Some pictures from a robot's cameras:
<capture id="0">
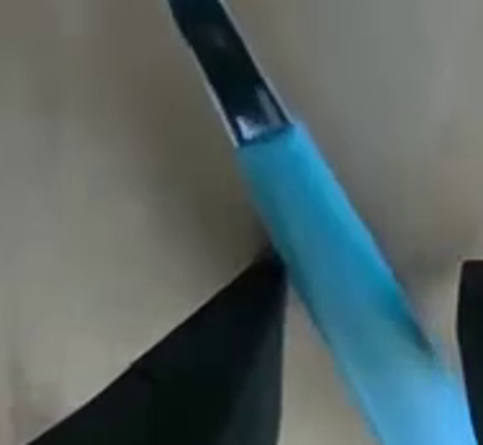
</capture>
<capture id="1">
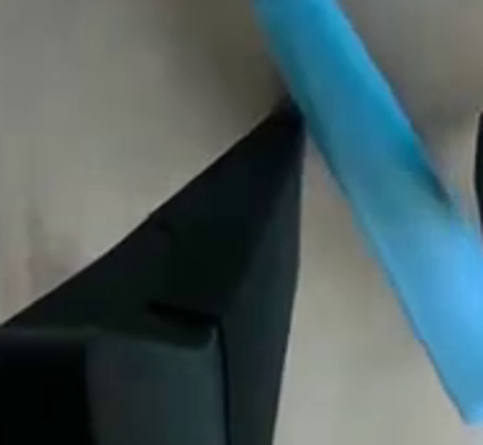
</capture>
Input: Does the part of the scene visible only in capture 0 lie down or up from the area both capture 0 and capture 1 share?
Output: Up.
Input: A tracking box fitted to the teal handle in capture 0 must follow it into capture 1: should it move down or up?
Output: Up.
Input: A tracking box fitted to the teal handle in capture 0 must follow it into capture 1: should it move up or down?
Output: Up.
